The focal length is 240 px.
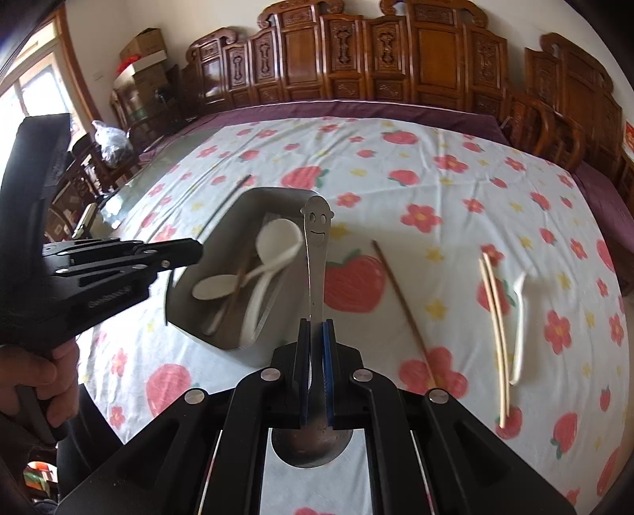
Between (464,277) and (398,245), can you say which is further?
(398,245)

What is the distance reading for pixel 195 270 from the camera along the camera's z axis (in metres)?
0.258

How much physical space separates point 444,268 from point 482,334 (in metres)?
0.089

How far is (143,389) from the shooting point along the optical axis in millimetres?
217

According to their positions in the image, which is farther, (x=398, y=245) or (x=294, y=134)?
(x=294, y=134)

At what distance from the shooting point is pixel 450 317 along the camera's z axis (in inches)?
8.63

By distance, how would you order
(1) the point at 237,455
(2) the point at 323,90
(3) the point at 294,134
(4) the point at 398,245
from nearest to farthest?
(1) the point at 237,455
(4) the point at 398,245
(3) the point at 294,134
(2) the point at 323,90

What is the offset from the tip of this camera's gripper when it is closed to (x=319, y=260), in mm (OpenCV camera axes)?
(1, -40, 6)

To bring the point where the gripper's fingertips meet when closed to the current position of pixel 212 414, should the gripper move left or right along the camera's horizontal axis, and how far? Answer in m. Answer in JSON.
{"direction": "left", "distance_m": 0.035}

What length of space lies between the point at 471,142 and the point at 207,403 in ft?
2.042

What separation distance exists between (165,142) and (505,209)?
5.458ft

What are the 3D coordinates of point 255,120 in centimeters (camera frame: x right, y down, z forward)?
(-29.3, -71.4, 100.9)

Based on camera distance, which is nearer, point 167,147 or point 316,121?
point 316,121

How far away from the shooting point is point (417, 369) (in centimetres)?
19.7

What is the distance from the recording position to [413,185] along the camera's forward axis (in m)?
0.347

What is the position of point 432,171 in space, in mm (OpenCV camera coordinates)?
(203, -167, 366)

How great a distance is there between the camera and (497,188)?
32.0 cm

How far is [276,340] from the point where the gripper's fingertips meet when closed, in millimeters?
107

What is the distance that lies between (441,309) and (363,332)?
3.36 inches

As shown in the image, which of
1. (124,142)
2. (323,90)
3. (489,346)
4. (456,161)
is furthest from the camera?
(124,142)

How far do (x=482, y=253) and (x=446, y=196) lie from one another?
11.4 centimetres

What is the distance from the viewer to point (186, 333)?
0.658 ft

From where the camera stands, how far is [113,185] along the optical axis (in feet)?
3.493

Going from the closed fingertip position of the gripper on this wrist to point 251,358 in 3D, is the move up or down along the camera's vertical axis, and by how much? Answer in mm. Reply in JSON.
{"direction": "down", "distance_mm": 44}

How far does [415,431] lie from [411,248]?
0.243m

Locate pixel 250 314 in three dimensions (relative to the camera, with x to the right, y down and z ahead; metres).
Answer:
(-0.065, 0.047, 0.236)

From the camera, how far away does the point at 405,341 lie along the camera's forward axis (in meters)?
0.215
